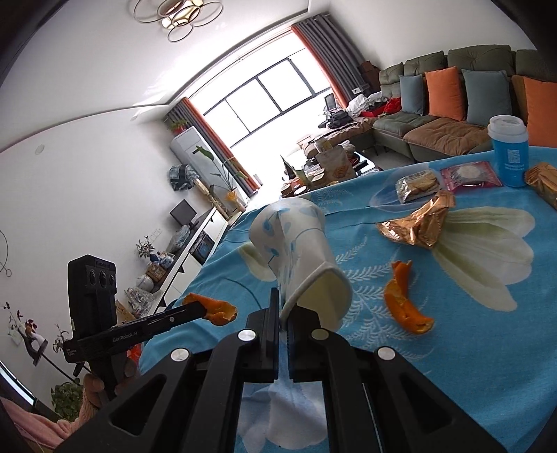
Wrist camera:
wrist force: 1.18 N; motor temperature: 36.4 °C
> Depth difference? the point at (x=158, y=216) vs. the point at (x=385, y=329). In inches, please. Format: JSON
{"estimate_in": 87.3}
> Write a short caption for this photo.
Gripper over a littered table
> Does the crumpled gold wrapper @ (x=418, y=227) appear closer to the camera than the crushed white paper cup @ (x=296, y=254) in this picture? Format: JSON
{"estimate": false}
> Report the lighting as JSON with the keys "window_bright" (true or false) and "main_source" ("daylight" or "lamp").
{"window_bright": true, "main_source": "daylight"}
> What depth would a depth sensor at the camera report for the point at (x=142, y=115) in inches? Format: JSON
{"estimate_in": 91.3}
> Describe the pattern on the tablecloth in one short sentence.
It has large pale flowers and leafy sprigs printed on it.
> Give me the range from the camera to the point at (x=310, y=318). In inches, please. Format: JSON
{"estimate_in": 3.6}
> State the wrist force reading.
1.18 N
